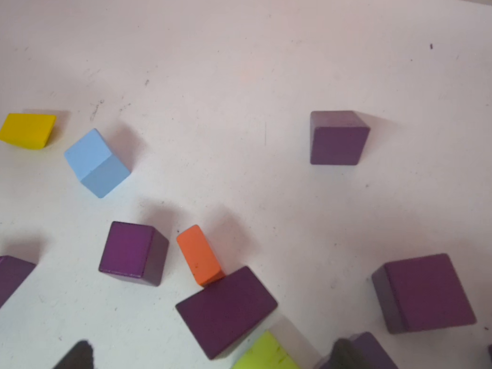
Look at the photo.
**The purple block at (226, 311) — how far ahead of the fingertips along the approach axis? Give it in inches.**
2.3in

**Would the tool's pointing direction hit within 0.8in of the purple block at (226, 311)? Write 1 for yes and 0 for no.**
0

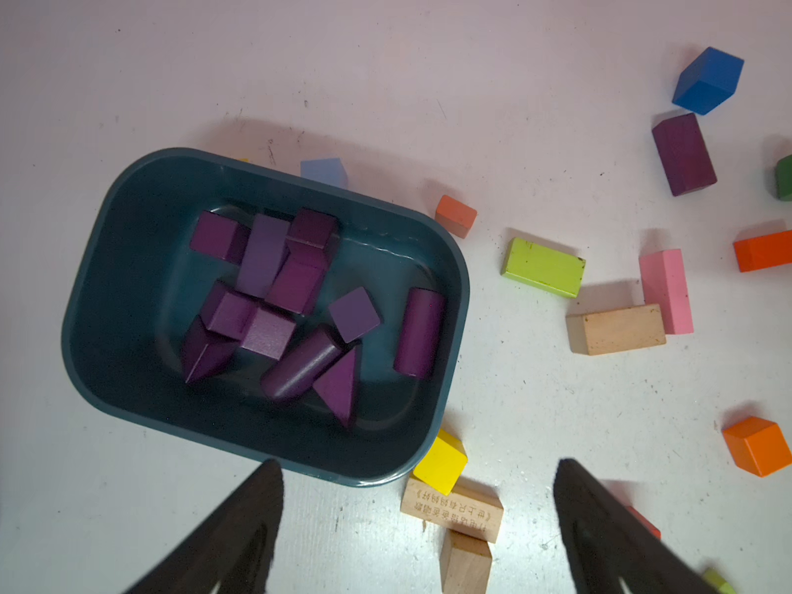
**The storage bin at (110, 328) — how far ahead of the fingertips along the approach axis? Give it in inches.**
5.2in

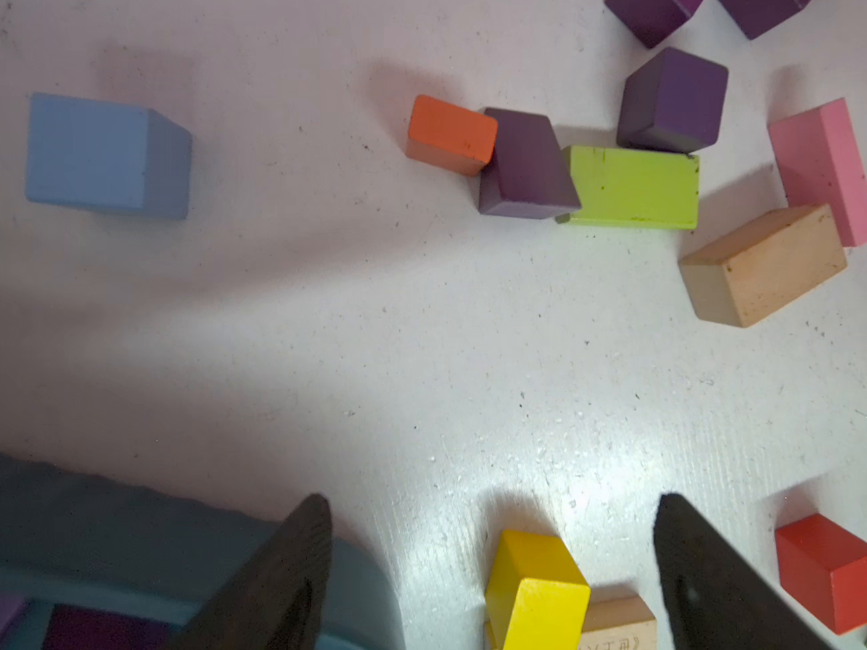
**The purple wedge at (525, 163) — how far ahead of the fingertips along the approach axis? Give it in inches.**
3.8in

